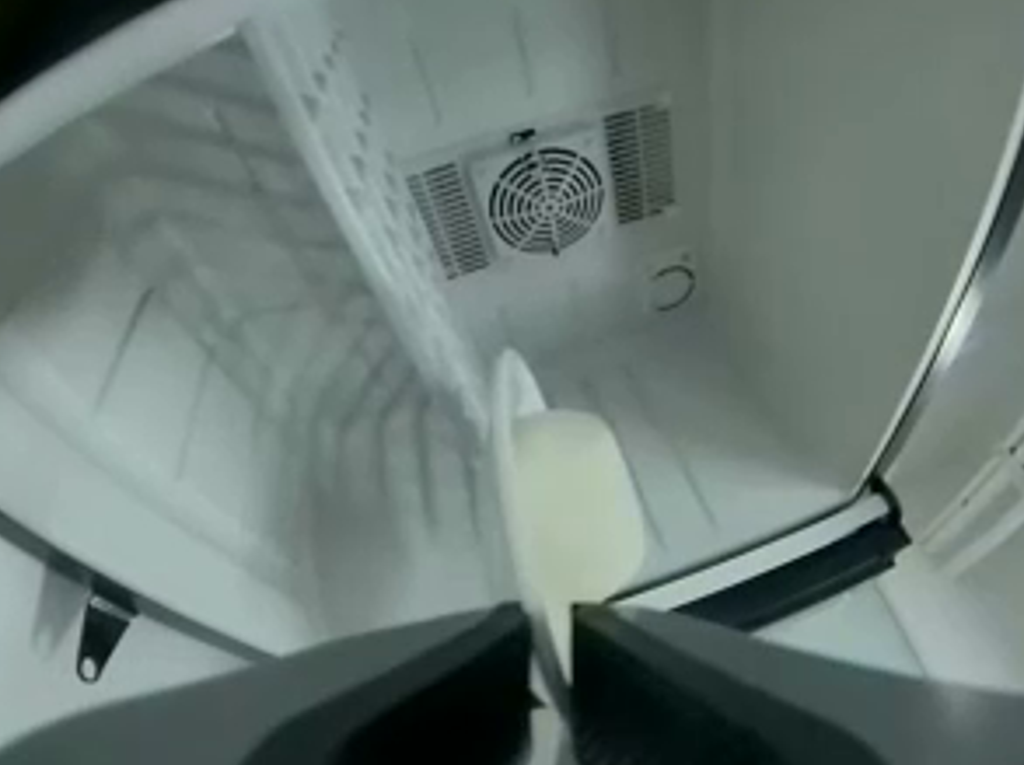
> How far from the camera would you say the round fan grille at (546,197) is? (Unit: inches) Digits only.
13.5
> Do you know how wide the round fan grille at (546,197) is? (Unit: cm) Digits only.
7.7
